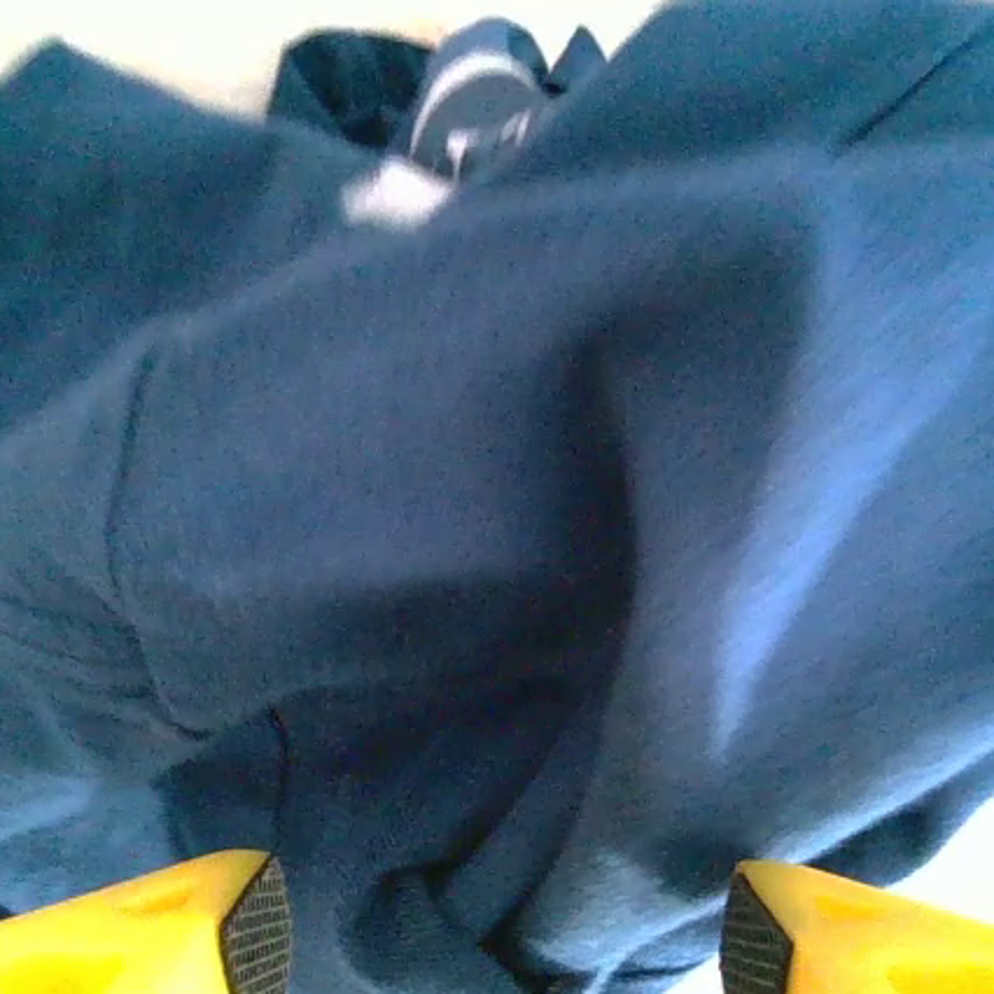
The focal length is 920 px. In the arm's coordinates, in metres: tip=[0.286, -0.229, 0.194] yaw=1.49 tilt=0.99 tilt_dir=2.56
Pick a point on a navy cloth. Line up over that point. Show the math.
Navy cloth: pixel (584, 542)
Going straight down, the gripper lands at: (426, 904)
Error right in the picture: about -0.007 m (measured in the arm's xy plane; from this camera angle, the point appears right of the landing spot)
Error up in the picture: about 0.032 m
Picture right, in the arm's axes = (cos(yaw), sin(yaw)) = (cos(1.49), sin(1.49)) = (0.081, 0.997)
Picture up, in the arm's axes = (-sin(yaw), cos(yaw)) = (-0.997, 0.081)
Move = error right * picture right + error up * picture up = -0.007 * (0.081, 0.997) + 0.032 * (-0.997, 0.081) = (-0.032, -0.004) m
New position = tip + move = (0.286, -0.229) + (-0.032, -0.004) = (0.254, -0.233) m
Distance to move = sqrt((-0.032)^2 + (-0.004)^2) = 0.032 m
Lined up to begin with (within 0.02 m)? 0.032 >= 0.02, so no
